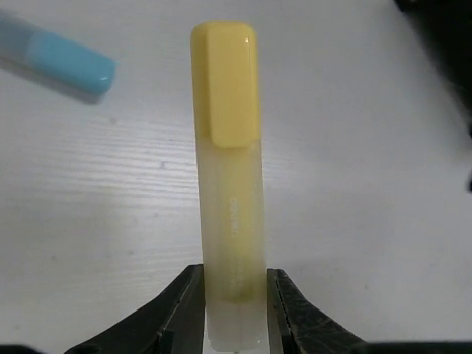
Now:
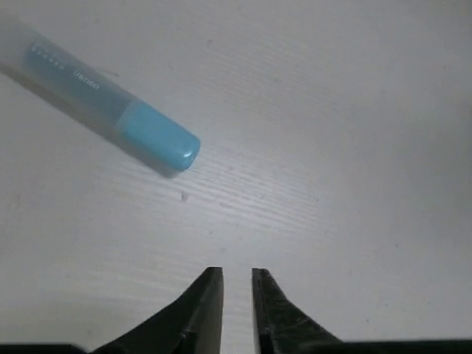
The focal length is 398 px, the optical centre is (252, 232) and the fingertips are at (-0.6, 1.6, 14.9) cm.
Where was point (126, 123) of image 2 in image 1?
[35, 55]
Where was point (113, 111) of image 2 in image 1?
[19, 45]
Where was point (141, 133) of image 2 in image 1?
[53, 61]
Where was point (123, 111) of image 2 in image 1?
[28, 43]
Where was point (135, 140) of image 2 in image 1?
[49, 69]
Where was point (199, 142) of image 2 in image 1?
[113, 63]
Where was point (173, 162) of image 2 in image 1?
[92, 86]
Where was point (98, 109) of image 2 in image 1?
[4, 44]
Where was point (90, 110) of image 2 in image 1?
out of view
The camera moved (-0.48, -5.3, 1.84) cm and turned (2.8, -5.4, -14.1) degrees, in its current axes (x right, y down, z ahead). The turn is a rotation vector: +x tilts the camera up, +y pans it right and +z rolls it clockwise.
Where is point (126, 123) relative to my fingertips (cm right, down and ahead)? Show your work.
Same point in image 1: (35, 55)
Lens distortion: small
Without the rotation = (35, 55) rotated by (-2.8, 5.4, 14.1) degrees = (129, 44)
Parallax in y = 44 − 123 = -79 px
Pixels from centre = 44 − 232 = -188 px
Depth = (focal length × move down − pixels from centre × move ahead) ÷ parallax = (398 × (-5.3) − (-188) × 1.84) ÷ (-79) = (-2109.4 − (-345.92)) ÷ (-79) = -1763.48 ÷ (-79) = 22.3 cm
Right of the camera = (x − centre x) × depth ÷ focal length = (126 − 252) × 22.3 ÷ 398 = -7.1 cm
Down from the camera = (y − centre y) × depth ÷ focal length = (123 − 232) × 22.3 ÷ 398 = -6.1 cm
From the fingertips = (right, down, depth) − fingertips = (-7.1, -6.1, 22.3) − (-0.6, 1.6, 14.9) = (-6.5, -7.7, 7.4) cm
Would the fingertips close on that exact spot? no
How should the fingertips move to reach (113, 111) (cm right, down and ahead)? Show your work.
Same point in image 1: (19, 45)
Lens distortion: small
Without the rotation = (19, 45) rotated by (-2.8, 5.4, 14.1) degrees = (117, 32)
Parallax in y = 32 − 111 = -79 px
Pixels from centre = 32 − 232 = -200 px
Depth = (focal length × move down − pixels from centre × move ahead) ÷ parallax = (398 × (-5.3) − (-200) × 1.84) ÷ (-79) = (-2109.4 − (-368)) ÷ (-79) = -1741.4 ÷ (-79) = 22.0 cm
Right of the camera = (x − centre x) × depth ÷ focal length = (113 − 252) × 22.0 ÷ 398 = -7.7 cm
Down from the camera = (y − centre y) × depth ÷ focal length = (111 − 232) × 22.0 ÷ 398 = -6.7 cm
From the fingertips = (right, down, depth) − fingertips = (-7.7, -6.7, 22.0) − (-0.6, 1.6, 14.9) = (-7.1, -8.3, 7.1) cm
Would the fingertips close on that exact spot? no
